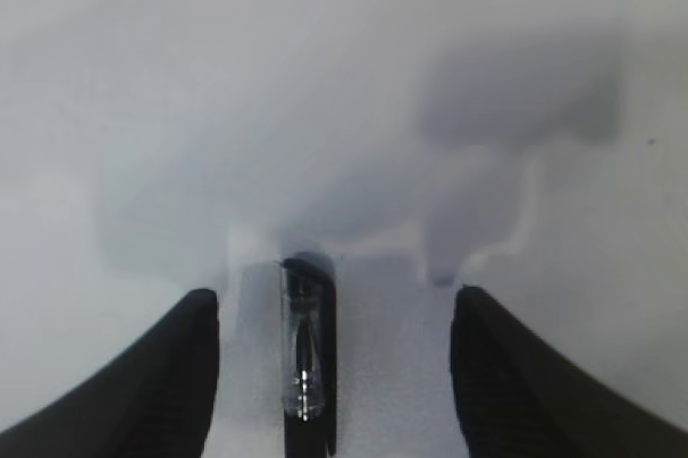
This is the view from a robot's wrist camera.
[request] distance gripper fingertips→the pen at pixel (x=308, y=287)?
[reply] Estimated at 0.016 meters.
